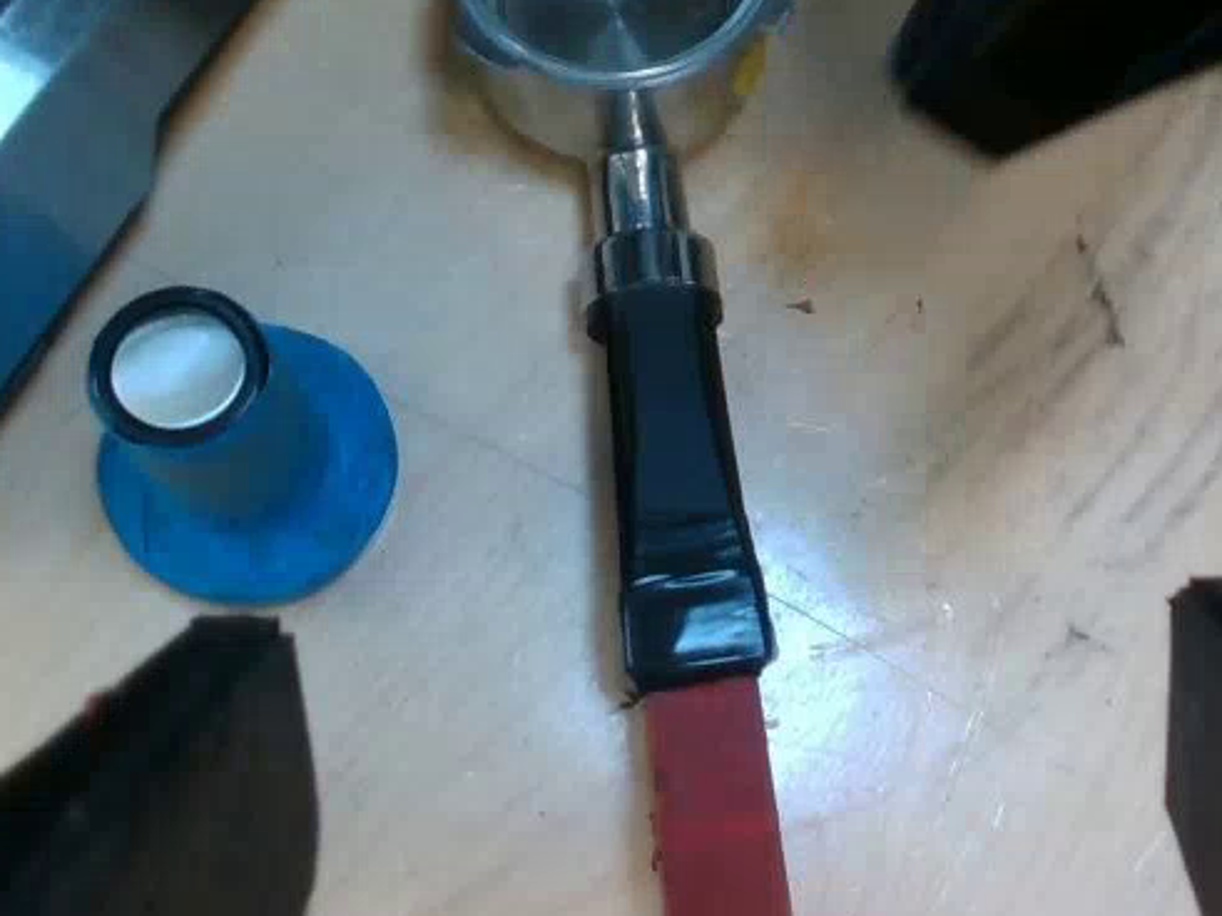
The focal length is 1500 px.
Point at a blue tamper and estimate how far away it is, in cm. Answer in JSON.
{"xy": [247, 471], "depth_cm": 22.8}
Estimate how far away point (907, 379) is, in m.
0.30
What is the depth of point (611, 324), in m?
0.27
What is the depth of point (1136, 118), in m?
0.32
